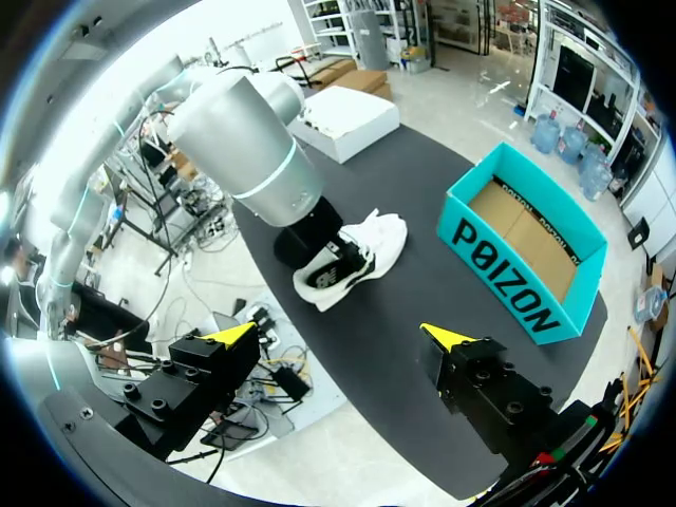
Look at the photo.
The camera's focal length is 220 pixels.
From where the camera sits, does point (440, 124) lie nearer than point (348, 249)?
no
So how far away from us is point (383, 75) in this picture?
1.81 meters
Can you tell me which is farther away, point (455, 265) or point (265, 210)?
point (455, 265)
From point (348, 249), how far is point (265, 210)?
0.16 meters
